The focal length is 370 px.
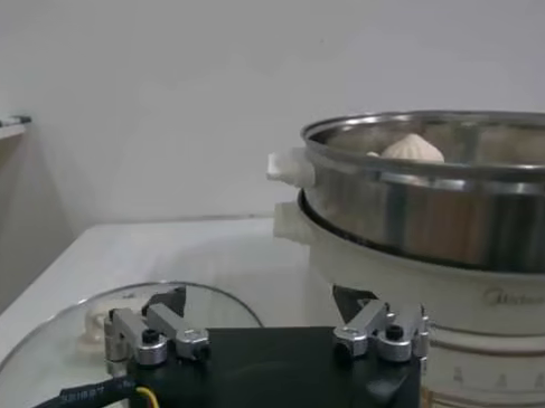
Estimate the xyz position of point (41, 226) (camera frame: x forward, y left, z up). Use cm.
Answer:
(73.0, 48.4, -4.7)

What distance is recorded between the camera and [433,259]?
0.270 meters

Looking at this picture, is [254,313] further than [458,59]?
No

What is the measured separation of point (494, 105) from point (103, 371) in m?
0.753

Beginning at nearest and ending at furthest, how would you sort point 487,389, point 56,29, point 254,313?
point 487,389 → point 254,313 → point 56,29

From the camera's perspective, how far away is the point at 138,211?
73.4cm

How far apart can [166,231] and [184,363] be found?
0.559 meters

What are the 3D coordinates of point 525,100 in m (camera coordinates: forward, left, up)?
(0.697, -0.453, 0.187)

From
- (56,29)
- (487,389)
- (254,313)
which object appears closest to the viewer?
(487,389)

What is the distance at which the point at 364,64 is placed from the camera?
2.167 feet

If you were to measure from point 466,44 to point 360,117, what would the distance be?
330mm

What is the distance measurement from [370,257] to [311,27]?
481mm

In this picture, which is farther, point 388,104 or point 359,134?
point 388,104

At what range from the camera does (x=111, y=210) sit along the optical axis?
729mm

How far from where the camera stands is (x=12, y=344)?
0.400 metres

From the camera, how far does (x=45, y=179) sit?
2.292ft

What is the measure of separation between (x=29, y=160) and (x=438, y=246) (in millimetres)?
735

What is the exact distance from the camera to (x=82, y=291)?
1.652 ft

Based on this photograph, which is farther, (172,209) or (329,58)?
(172,209)

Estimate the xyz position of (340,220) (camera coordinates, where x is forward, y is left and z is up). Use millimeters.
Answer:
(319, -57, -14)

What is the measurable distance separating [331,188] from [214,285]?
10.62 inches

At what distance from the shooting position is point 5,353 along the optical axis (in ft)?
1.270

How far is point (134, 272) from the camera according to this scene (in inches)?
21.64
